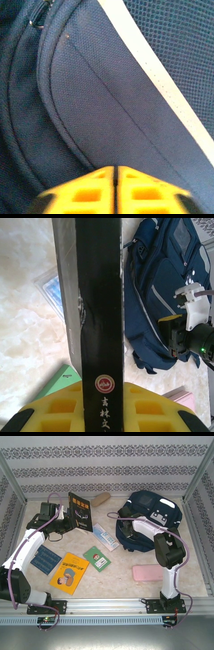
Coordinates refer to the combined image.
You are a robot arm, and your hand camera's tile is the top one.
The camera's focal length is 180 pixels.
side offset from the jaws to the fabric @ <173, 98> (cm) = 3.1 to the right
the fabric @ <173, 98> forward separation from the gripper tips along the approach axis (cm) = 1.9
